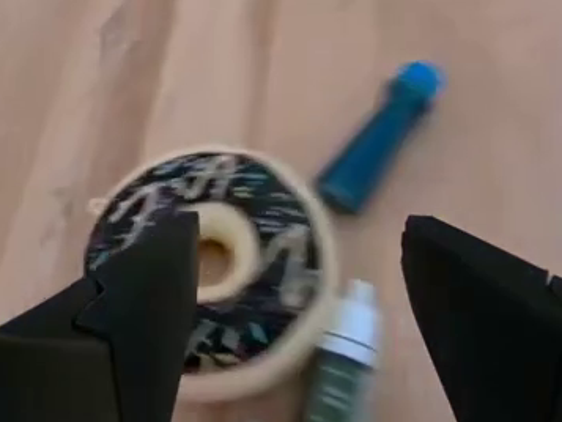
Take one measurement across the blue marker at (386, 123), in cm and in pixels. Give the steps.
True span ≈ 6.5 cm
Endpoints: (330, 206), (427, 63)
Span in pixels = √((427 - 330)² + (206 - 63)²) = 173 px
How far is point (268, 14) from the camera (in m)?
0.227
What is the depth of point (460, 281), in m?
0.081
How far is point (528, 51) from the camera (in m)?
0.206
